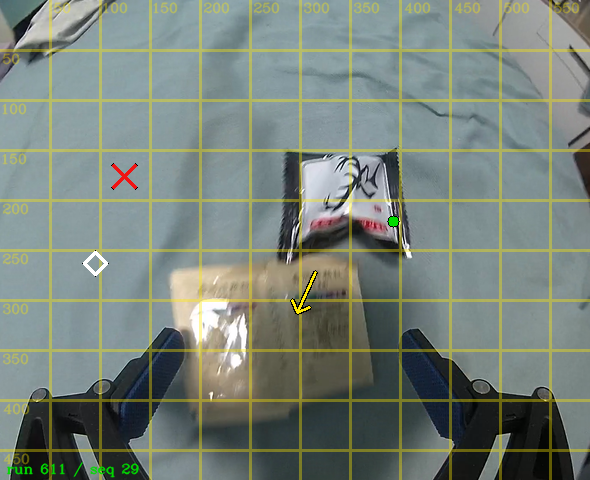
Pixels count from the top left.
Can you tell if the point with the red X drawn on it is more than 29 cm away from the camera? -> Nope
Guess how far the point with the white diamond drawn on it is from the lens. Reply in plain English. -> The distance from the camera to the point with the white diamond drawn on it is 11.9 cm.
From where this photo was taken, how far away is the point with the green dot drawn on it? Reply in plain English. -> Along the camera's viewing axis, the point with the green dot drawn on it is 11.9 cm out.
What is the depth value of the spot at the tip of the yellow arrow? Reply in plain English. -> Looking through the camera, the spot at the tip of the yellow arrow is about 12.0 cm away.
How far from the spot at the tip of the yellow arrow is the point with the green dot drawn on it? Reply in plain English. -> Measured point to point, the point with the green dot drawn on it and the spot at the tip of the yellow arrow are 6.2 cm apart.
